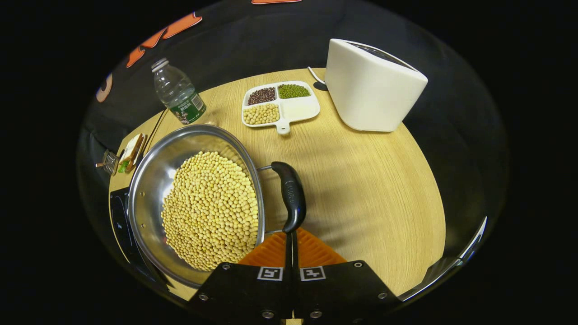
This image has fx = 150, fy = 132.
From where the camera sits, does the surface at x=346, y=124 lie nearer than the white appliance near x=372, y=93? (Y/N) N
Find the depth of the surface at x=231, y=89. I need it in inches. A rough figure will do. 13 inches
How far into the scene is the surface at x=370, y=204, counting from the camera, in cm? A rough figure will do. 17 centimeters
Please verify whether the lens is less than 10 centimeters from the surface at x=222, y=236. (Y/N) N
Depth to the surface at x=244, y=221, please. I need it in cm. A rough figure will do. 16 centimeters
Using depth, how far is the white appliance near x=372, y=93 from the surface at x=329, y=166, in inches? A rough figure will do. 5 inches
